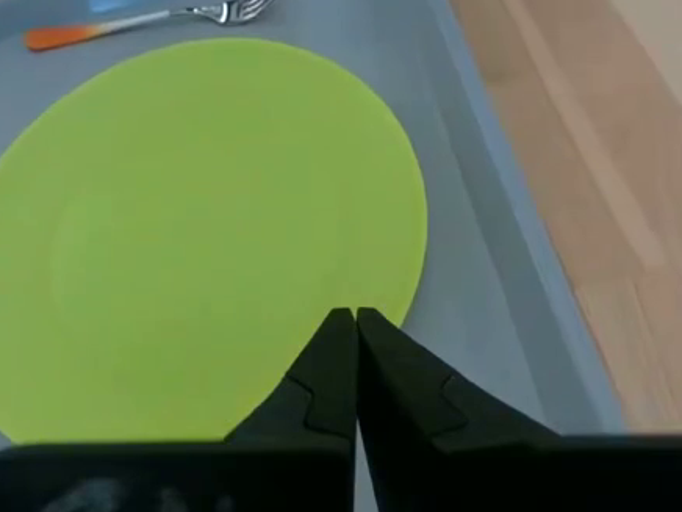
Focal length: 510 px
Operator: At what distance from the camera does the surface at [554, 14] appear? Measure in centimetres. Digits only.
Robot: 32
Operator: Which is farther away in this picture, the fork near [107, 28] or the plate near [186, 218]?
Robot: fork
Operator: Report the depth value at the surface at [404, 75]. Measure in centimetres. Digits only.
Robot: 30
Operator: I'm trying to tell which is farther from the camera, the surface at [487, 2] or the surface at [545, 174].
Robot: surface at [487, 2]
